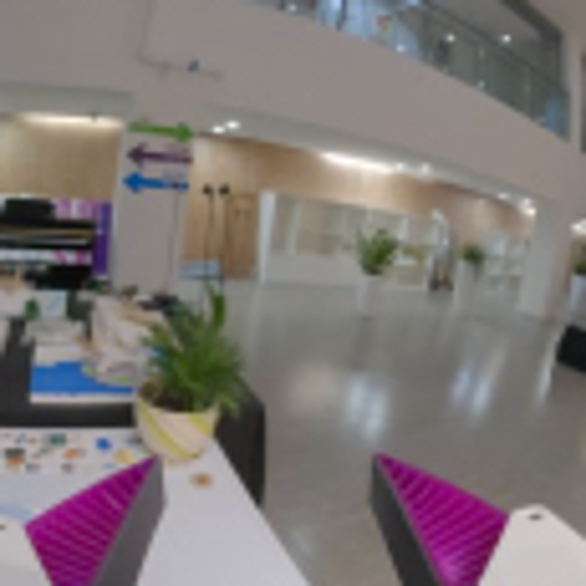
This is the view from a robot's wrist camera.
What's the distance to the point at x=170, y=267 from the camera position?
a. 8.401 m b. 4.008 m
b. 4.008 m
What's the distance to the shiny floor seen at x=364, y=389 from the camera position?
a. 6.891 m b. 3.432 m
b. 3.432 m
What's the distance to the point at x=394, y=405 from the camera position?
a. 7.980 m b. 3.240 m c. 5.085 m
b. 3.240 m
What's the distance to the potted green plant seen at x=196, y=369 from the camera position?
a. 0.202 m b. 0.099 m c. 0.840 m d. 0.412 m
c. 0.840 m
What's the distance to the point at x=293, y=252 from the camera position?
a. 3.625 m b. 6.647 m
b. 6.647 m
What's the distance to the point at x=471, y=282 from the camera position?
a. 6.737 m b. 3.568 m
a. 6.737 m
